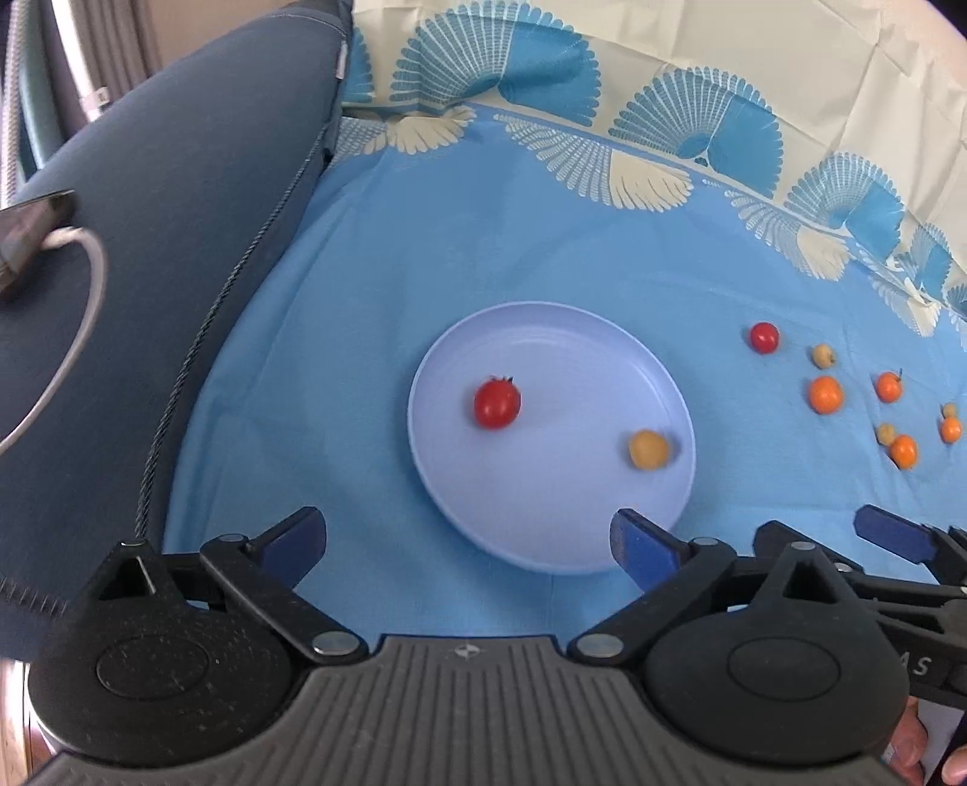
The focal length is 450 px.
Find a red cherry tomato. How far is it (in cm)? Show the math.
Pixel: (497, 401)
Edges: (497, 378), (497, 430)
Size in the image = 430 − 378 = 52 px
Physical size ≈ 3.3 cm
Distance from the camera = focal length × physical size ÷ size in the image = 450 × 3.3 ÷ 52 = 28.6 cm
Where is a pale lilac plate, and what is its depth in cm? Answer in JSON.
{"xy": [544, 339], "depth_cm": 33.0}
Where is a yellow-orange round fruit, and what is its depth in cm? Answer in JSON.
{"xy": [648, 448], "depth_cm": 28.2}
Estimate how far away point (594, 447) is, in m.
0.30
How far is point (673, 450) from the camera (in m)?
0.29
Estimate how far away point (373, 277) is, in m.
0.34
